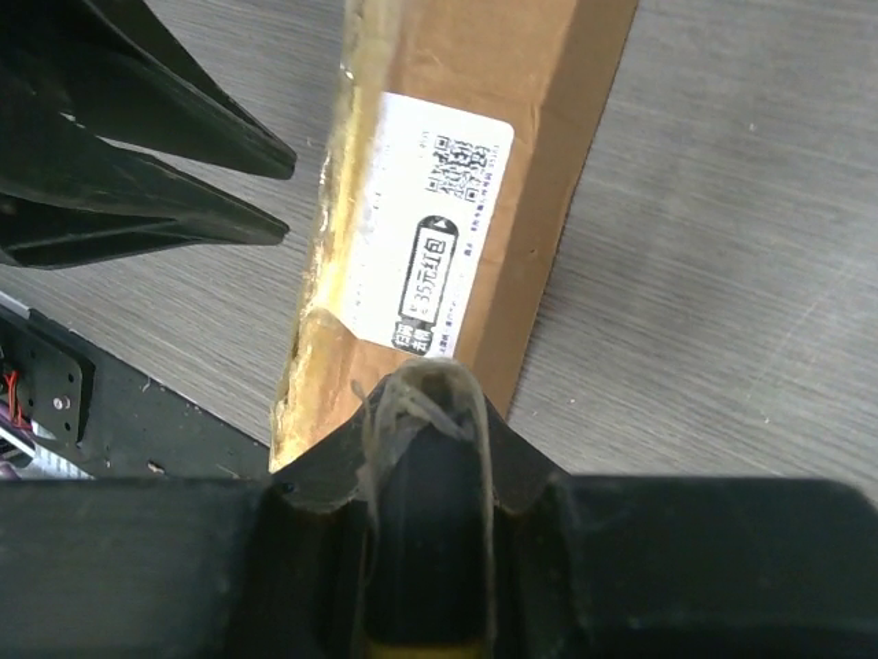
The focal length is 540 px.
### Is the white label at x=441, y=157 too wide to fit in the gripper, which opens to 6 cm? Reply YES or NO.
NO

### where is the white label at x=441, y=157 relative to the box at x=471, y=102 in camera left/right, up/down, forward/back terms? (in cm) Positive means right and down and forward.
-0.8, 1.4, 0.5

